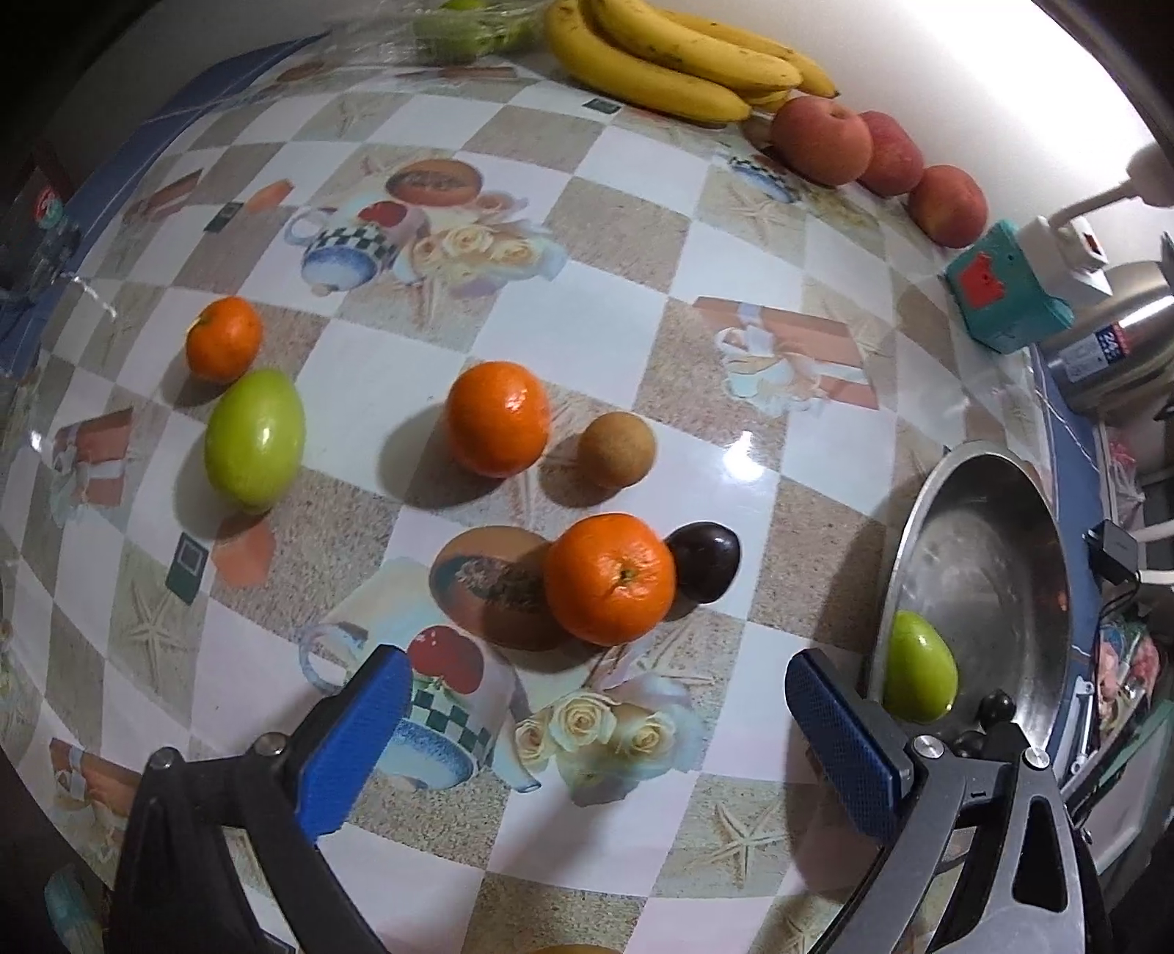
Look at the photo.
**If the green fruit seen at (254, 439) and the orange seen at (609, 574) got mixed up and traded places, where would the orange seen at (609, 574) sit relative to the green fruit seen at (254, 439) afterward, right or left?
A) right
B) left**
B

**Which half of the frame is the better place to drop a tool that must not touch the green fruit seen at (254, 439), left or right?
A) left
B) right**
B

